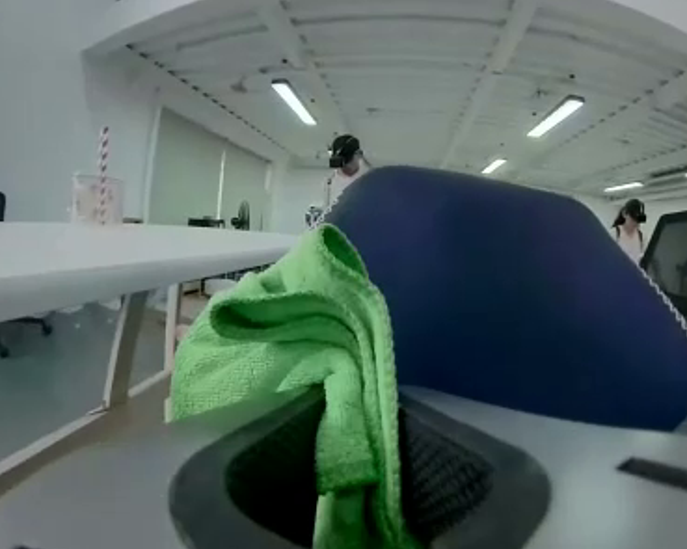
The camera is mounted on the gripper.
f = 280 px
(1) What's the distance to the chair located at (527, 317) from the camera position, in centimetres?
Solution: 19.1 cm
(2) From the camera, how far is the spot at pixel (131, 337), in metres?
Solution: 0.429 m
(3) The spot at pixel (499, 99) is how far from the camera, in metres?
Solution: 2.871 m
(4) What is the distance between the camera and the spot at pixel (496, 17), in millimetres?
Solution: 1570 mm
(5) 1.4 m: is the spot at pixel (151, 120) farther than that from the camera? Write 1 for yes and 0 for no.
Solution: 1
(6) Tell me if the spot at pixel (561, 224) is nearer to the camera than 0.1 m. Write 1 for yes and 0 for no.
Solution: 0
